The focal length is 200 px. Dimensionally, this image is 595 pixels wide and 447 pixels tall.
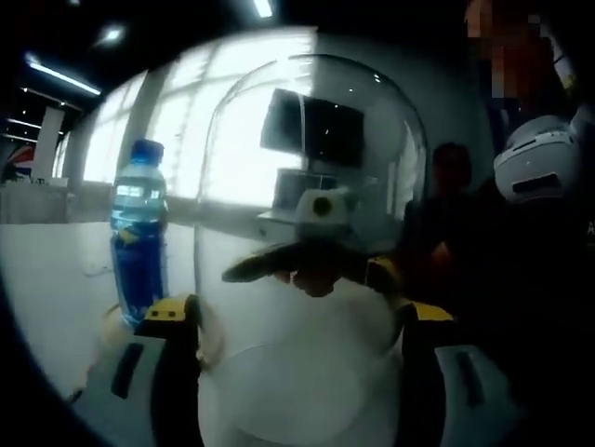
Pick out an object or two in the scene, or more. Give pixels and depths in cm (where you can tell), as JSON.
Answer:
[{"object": "blue Mizone bottle", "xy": [138, 233], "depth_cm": 13.5}, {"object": "clear glass dome cover", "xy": [311, 186]}, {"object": "dark screen", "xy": [311, 126]}, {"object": "white table", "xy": [46, 280]}]

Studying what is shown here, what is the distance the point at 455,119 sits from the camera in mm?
1095

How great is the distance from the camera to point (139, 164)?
138mm

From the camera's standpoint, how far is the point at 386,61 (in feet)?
4.043

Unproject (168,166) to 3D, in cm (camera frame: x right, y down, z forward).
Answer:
(-127.3, -46.8, 152.7)

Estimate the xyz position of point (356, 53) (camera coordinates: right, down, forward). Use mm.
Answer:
(496, -1467, 1288)

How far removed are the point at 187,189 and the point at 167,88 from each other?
153.7cm

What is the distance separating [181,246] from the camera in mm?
603

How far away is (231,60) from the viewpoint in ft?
4.936

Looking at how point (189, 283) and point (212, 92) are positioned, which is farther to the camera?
point (212, 92)

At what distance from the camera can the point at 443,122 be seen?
3.666 ft

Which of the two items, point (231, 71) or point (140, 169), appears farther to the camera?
point (231, 71)

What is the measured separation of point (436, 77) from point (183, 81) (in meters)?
2.680

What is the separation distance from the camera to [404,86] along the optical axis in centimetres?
119.2

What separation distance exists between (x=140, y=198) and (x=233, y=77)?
6.378 feet

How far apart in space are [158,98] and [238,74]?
48.58 inches

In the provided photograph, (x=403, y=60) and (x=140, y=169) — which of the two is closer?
(x=140, y=169)

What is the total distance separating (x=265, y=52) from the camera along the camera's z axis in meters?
1.447
